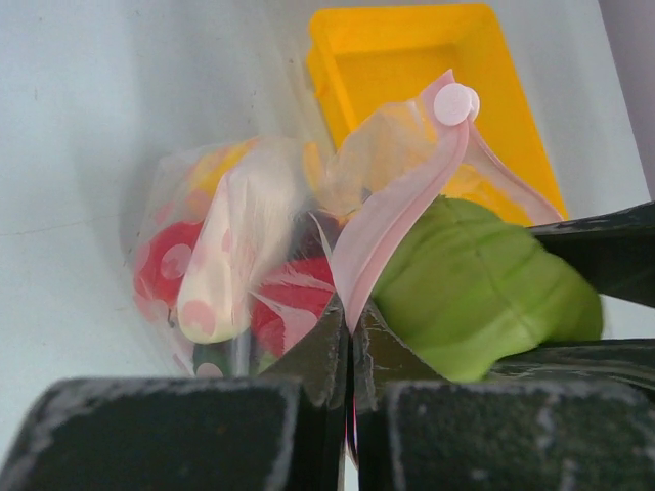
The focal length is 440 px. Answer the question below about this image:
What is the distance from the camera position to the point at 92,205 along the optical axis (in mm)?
370

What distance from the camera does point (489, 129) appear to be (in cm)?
54.2

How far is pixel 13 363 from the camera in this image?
13.13 inches

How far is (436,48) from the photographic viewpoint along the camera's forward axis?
542 mm

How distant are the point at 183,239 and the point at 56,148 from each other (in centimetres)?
16.7

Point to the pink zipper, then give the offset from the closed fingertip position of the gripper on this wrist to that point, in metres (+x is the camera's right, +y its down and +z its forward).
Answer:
[402, 205], offset (0.014, -0.032, -0.013)

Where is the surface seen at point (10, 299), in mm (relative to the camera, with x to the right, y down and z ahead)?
(-233, 40, 339)

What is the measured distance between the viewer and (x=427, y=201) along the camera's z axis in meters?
0.136

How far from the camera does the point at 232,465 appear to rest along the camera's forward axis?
31 mm

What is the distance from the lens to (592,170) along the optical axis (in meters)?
0.629

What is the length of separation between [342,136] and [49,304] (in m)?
0.285

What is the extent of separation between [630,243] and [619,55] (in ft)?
2.699

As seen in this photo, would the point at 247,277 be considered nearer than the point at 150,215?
Yes

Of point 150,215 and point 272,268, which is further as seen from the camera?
point 150,215

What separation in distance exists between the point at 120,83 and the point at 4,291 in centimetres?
19.2

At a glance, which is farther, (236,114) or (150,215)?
(236,114)

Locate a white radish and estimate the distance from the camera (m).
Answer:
[228, 256], 0.254 m

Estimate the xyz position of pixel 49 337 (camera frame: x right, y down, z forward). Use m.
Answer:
(-0.208, 0.069, 0.344)

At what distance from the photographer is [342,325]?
11.2 centimetres
